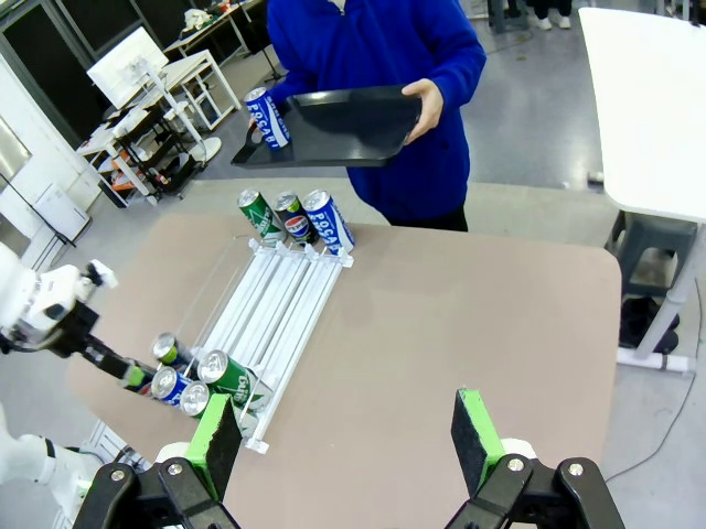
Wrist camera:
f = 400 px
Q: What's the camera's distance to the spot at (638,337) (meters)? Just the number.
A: 1.206
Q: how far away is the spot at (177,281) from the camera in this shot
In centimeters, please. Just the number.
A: 90.3
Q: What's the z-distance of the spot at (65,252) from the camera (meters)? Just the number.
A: 3.164
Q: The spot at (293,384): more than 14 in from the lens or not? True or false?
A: True.
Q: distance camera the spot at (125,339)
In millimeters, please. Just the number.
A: 851
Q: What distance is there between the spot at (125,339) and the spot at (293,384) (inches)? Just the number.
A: 19.9
